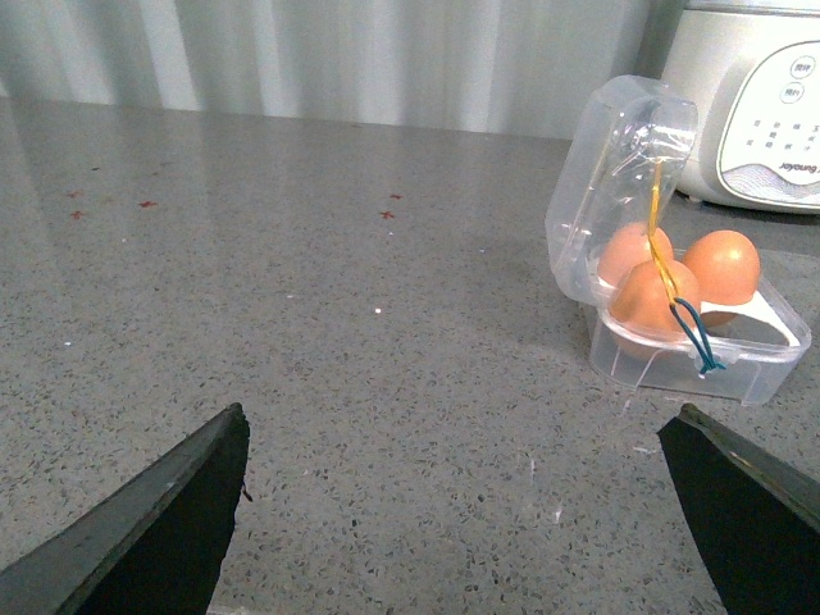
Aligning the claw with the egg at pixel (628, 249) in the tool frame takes 0.108 meters to the right and 0.036 meters down.
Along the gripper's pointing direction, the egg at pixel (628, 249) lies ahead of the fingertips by 0.175 meters.
